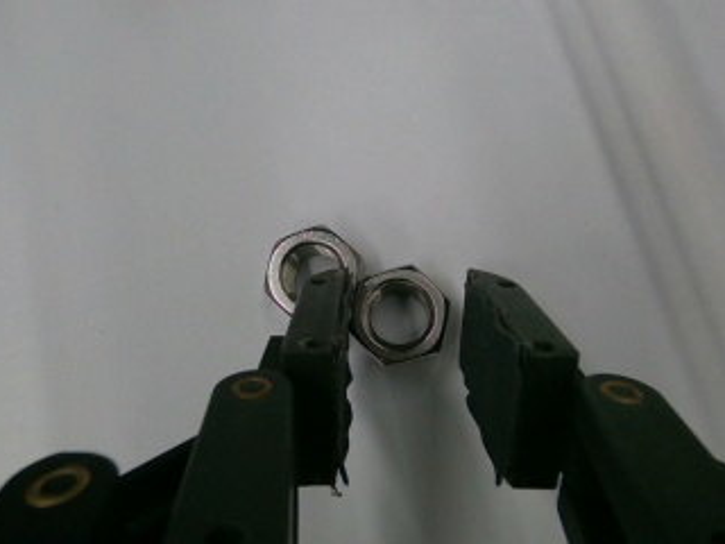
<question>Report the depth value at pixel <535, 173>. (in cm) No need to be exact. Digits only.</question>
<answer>12</answer>
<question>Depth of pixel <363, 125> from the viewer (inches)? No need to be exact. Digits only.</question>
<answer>5</answer>
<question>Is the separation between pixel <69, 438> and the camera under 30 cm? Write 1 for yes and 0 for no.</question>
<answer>1</answer>
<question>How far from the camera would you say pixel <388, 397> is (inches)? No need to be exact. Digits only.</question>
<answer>5</answer>
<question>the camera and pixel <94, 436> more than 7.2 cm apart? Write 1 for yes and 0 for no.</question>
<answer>1</answer>
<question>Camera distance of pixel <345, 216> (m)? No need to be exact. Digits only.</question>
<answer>0.13</answer>
